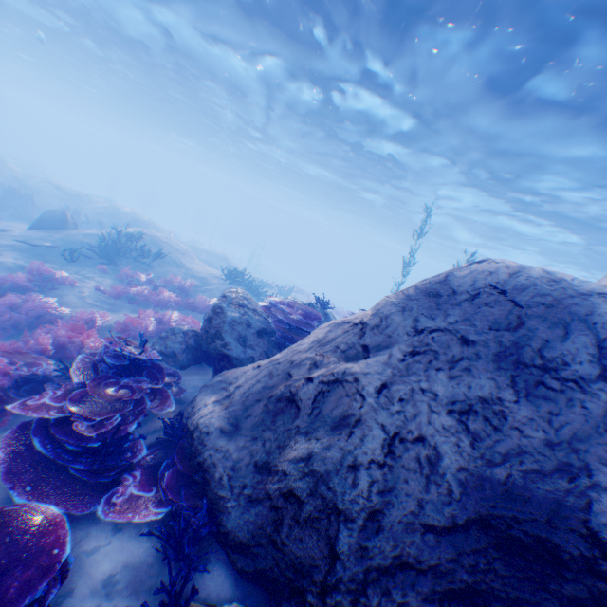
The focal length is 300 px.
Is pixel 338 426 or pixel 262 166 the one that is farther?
pixel 262 166

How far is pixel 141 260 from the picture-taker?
13484 millimetres

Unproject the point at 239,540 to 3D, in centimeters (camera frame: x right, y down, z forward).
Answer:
(-68, 251, 321)

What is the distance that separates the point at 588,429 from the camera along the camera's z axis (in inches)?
114

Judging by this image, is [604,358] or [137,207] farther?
[137,207]

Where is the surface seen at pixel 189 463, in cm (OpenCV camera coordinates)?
(-151, 211, 401)

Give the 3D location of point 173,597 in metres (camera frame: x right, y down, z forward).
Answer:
(-1.06, 2.40, 2.48)

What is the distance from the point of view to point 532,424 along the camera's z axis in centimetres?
304

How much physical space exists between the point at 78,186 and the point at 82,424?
7625cm

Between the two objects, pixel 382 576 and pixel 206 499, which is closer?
pixel 382 576

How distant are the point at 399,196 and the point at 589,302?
987 inches

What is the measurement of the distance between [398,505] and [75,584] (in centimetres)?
321

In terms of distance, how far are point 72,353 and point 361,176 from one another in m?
24.0

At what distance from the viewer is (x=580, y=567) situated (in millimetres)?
2494

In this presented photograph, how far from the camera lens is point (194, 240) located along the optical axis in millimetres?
49656

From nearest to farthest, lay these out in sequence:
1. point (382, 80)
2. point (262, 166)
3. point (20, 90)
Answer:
point (382, 80)
point (262, 166)
point (20, 90)

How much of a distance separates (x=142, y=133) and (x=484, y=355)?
195 feet

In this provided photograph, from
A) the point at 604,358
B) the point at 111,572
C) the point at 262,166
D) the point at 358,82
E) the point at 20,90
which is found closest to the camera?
the point at 111,572

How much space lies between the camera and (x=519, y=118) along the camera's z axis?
11.1m

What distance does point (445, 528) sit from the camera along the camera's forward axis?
9.39 feet

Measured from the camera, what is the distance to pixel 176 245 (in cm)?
1566

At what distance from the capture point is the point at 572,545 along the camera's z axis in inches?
98.3

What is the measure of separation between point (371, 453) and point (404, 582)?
3.81ft
